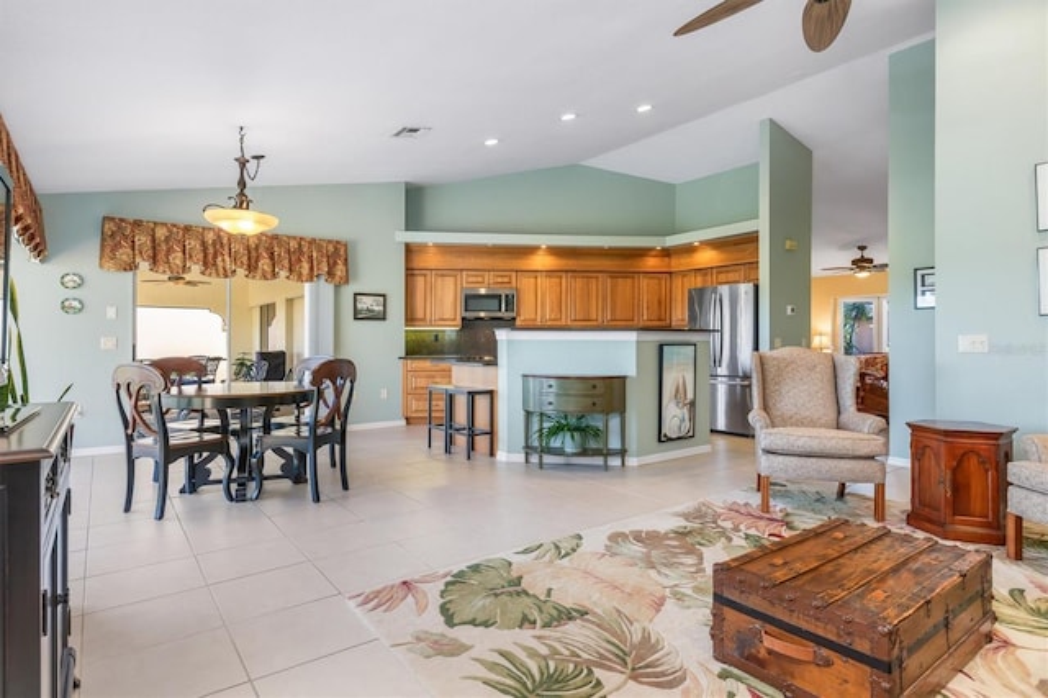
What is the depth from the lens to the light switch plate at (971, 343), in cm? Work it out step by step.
Edges: (957, 344), (988, 344)
Physical size parallel to the image plane ≈ 19.8 cm
Apparent size = 988 - 957 = 31 px
Focal length ≈ 570 px
Depth = focal length · physical size / apparent size = 570 · 19.8 / 31 = 364.1 cm
